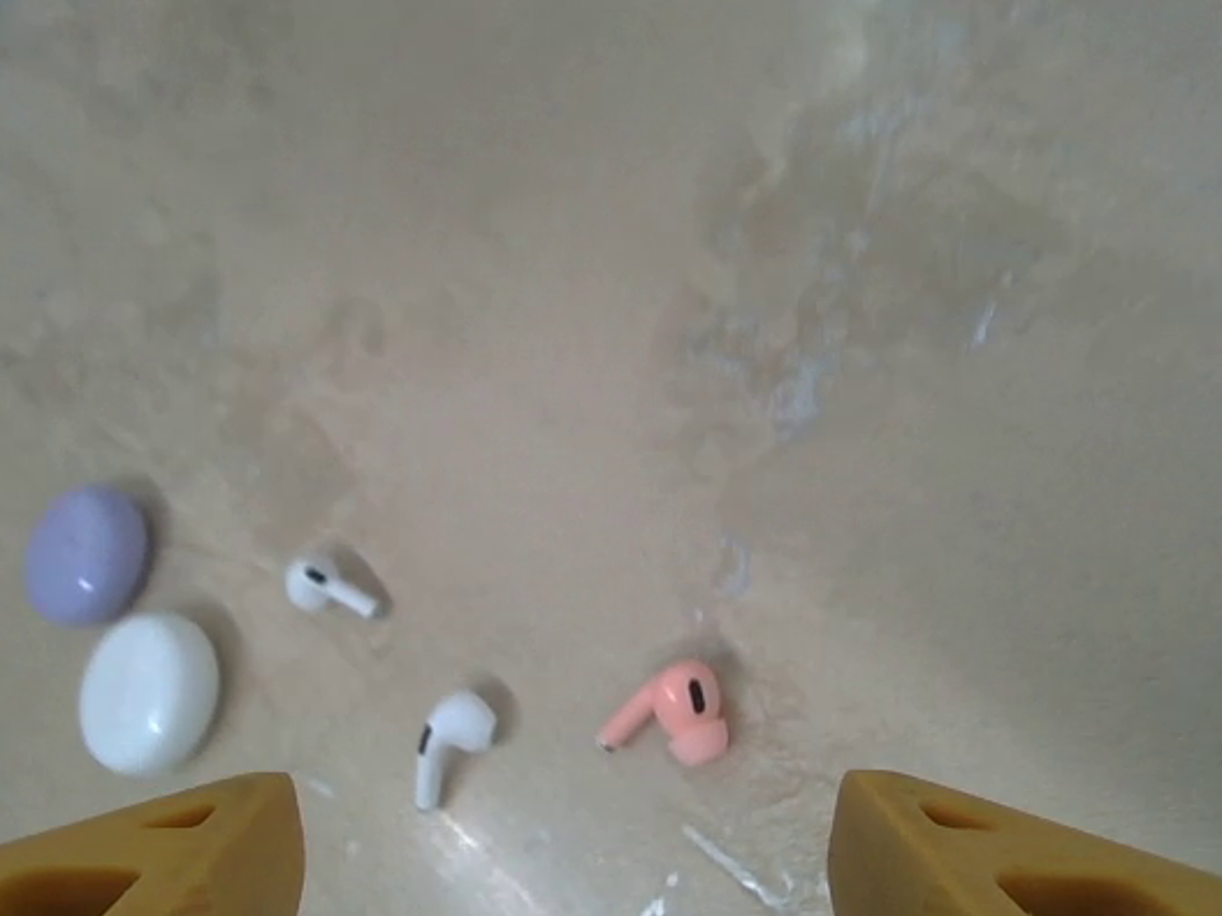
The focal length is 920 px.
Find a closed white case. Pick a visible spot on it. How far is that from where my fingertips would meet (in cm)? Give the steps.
Where the fingertips would meet: pixel (567, 815), depth ≈ 9.4 cm
Closed white case: pixel (151, 687), depth ≈ 27.0 cm
Ahead = object depth - fingertip depth = 27.0 - 9.4 = 17.6 cm
Right of the fingertips ≈ -12.2 cm
Down from the fingertips ≈ 2.6 cm
Distance = sqrt(ahead^2 + right^2 + down^2) = sqrt(17.6^2 + (-12.2)^2 + 2.6^2) = 21.6 cm
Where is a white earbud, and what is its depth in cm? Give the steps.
Pixel: (453, 736)
Edge pixels: (416, 778), (485, 700)
Size in pixels = sqrt((485 - 416)^2 + (778 - 700)^2) = 104 px
Physical size ≈ 2.7 cm
Distance = focal length * physical size / size in pixels = 920 * 2.7 / 104 = 23.9 cm
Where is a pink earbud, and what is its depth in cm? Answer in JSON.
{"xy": [671, 713], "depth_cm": 20.0}
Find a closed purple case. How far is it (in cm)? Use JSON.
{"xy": [86, 553], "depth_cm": 30.5}
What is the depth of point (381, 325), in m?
0.293
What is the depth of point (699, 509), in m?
0.223
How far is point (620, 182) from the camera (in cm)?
26.3
